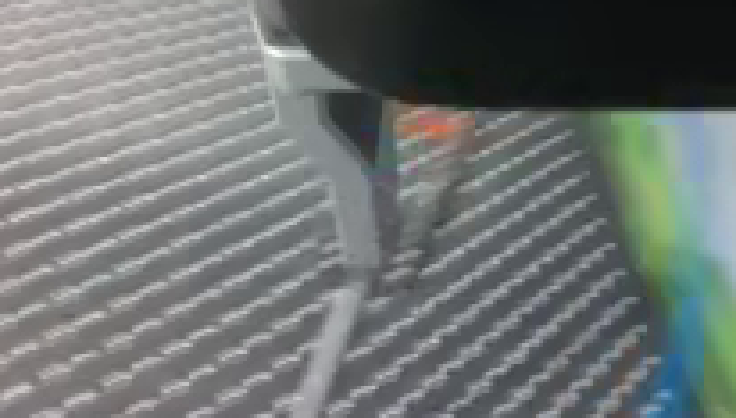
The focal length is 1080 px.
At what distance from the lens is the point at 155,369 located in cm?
40.4

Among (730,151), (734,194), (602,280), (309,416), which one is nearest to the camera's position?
(309,416)

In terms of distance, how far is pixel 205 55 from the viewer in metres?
0.58

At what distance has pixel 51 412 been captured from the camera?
37.8cm

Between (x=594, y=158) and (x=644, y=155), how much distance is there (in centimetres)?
4.1

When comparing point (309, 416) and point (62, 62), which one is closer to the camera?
point (309, 416)

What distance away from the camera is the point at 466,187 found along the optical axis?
55.2cm

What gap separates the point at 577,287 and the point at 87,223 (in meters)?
0.22

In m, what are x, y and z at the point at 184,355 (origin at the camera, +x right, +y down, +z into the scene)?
(-0.067, 0.054, 0.413)

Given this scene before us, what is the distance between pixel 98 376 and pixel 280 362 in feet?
0.22

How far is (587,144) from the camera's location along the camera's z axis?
2.054 feet

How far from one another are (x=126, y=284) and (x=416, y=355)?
11.7 cm

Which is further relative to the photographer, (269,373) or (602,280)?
(602,280)

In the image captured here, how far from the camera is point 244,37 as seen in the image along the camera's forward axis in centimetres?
60.4

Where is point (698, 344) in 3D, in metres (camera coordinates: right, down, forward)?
(0.158, 0.065, 0.506)

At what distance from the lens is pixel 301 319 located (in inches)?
17.48

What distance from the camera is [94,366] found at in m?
0.40

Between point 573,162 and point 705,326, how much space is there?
0.13 metres

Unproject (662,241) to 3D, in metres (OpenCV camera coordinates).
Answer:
(0.158, 0.017, 0.569)

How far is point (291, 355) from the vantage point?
1.402ft

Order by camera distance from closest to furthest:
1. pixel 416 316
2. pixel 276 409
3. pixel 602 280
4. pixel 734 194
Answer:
pixel 276 409
pixel 416 316
pixel 602 280
pixel 734 194

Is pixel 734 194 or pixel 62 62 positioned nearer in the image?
pixel 62 62

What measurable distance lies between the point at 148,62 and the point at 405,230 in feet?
0.52
